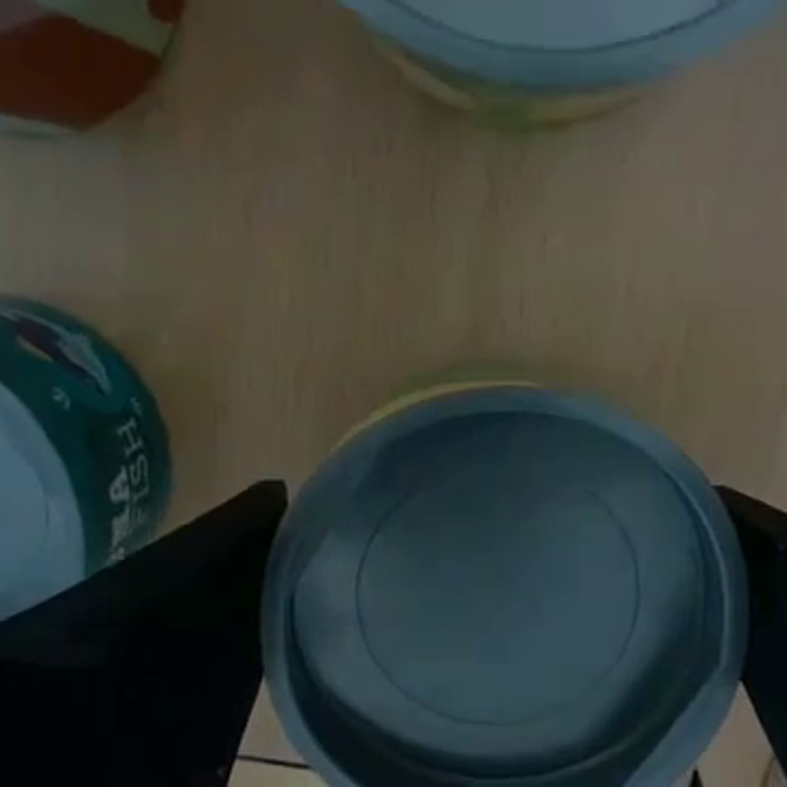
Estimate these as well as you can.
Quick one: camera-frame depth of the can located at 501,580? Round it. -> That's 10 cm.
